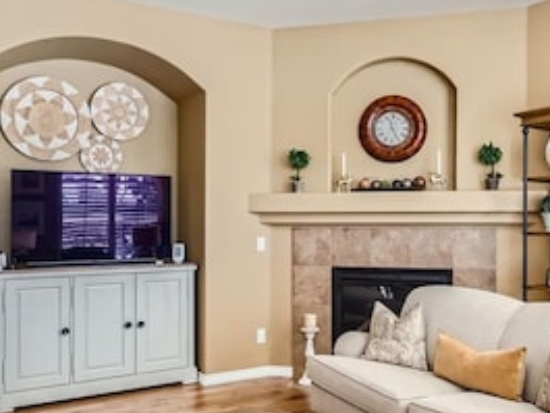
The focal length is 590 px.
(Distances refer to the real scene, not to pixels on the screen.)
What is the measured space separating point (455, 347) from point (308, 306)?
1893 millimetres

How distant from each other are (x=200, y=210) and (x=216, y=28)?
4.87ft

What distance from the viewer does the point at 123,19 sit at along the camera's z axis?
14.5ft

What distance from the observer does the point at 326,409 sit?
3.46 meters

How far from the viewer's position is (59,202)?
177 inches

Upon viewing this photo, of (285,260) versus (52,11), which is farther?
(285,260)

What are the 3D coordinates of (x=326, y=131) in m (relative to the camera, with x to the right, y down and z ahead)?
(0.44, -0.62, 4.90)

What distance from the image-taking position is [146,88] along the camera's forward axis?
5204 millimetres

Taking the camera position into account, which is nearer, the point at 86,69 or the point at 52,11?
the point at 52,11

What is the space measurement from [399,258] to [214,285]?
1504 mm

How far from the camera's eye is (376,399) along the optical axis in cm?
300

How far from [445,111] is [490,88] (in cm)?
39

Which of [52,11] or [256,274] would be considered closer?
[52,11]

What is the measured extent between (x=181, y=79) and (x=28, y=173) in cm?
138

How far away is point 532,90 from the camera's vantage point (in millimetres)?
4423

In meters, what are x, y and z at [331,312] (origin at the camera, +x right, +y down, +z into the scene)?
(0.47, 0.88, 4.84)

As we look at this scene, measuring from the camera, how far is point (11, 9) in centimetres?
403

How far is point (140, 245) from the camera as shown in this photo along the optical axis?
15.8 ft

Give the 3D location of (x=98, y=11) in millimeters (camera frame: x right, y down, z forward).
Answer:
(-1268, -1404, 4321)

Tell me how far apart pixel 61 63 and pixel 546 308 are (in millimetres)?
3999

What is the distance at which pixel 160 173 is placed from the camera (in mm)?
5306
